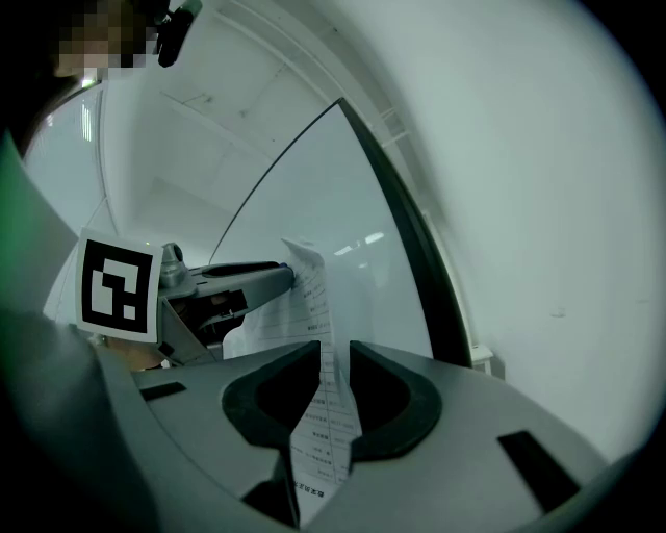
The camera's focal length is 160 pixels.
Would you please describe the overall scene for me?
A wide-angle view shows a gripper with dark fingertips in the foreground, and a curled strip of printed paper between them. A second gripper-like device is at the left, also by the paper, with a glossy white surface with a dark edge behind it. The surroundings are pale walls and ceiling, and a person's pixelated face is partly visible at the top left.
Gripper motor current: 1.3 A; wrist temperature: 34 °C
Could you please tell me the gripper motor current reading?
1.3 A
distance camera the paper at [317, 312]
Around 14.5 centimetres.
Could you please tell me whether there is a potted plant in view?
No, there isn't.
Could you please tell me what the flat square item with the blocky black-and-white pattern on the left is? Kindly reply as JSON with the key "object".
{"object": "fiducial marker"}
